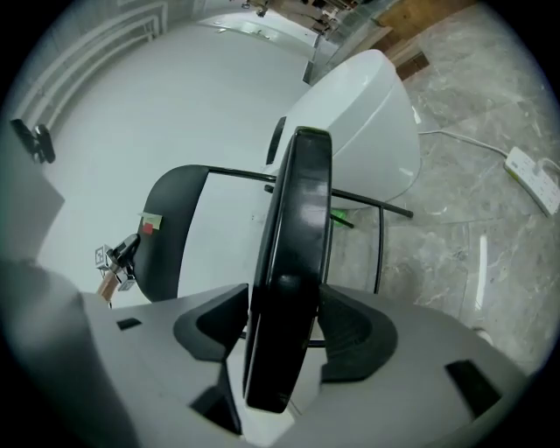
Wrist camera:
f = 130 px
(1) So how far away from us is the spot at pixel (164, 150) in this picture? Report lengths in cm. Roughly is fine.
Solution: The depth is 59 centimeters.
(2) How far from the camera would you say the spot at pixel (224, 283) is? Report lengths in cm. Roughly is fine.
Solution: Roughly 68 centimeters from the viewpoint.
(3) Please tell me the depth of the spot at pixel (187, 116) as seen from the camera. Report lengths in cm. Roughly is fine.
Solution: That's 64 centimeters.
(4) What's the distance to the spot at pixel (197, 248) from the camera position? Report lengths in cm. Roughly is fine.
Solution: The depth is 64 centimeters.
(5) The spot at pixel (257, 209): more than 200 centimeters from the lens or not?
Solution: No
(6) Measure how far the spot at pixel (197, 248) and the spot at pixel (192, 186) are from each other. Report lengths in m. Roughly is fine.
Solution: About 0.44 meters apart.
